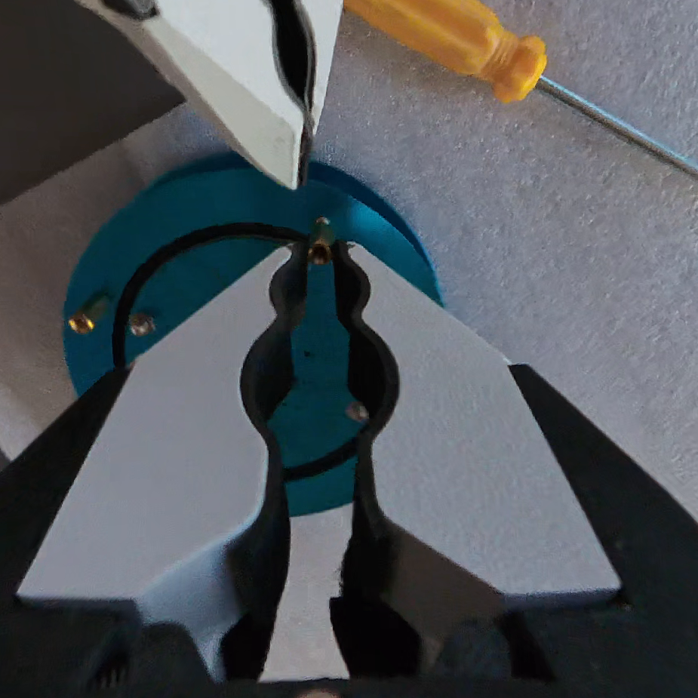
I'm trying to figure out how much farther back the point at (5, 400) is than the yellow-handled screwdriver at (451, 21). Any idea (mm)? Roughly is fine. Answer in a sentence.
The point at (5, 400) sits deeper in the scene than the yellow-handled screwdriver at (451, 21), by 77 millimeters.
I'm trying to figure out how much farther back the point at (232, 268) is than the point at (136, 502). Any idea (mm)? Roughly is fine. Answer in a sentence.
The point at (232, 268) sits deeper in the scene than the point at (136, 502), by 99 millimeters.
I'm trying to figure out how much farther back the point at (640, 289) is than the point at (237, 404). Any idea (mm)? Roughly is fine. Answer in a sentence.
The point at (640, 289) sits deeper in the scene than the point at (237, 404), by 108 millimeters.
